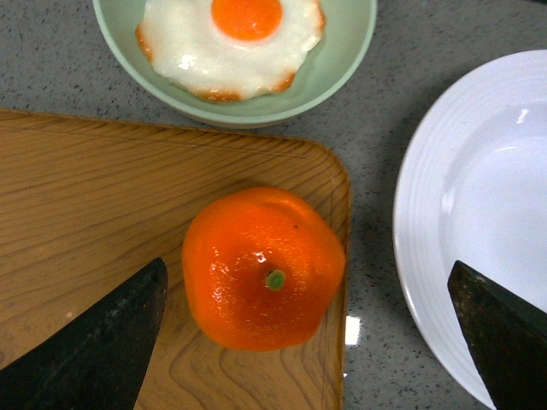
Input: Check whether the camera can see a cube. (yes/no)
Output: No.
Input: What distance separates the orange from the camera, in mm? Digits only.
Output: 133
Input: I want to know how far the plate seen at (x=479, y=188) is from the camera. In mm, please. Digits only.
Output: 222
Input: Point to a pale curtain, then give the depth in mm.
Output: Not found.
